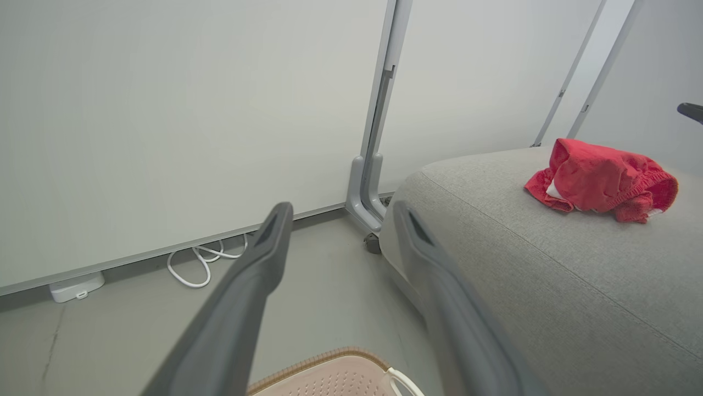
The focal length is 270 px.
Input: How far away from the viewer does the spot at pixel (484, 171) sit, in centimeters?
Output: 53.2 cm
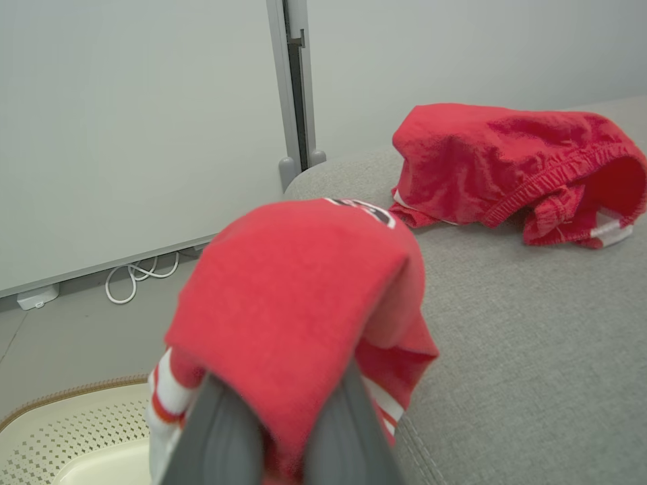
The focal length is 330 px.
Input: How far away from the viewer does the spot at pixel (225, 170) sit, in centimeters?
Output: 75.1 cm
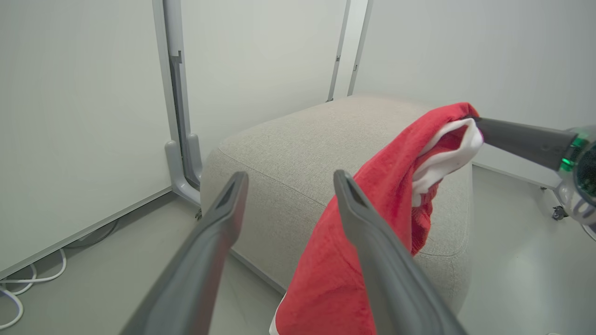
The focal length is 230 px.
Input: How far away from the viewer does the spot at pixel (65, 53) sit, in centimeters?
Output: 43.2 cm
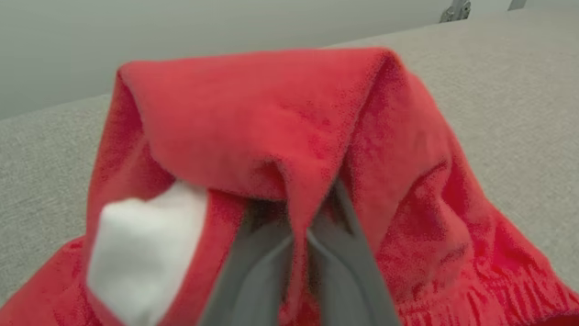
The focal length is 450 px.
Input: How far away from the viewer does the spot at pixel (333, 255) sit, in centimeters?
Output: 7.3 cm
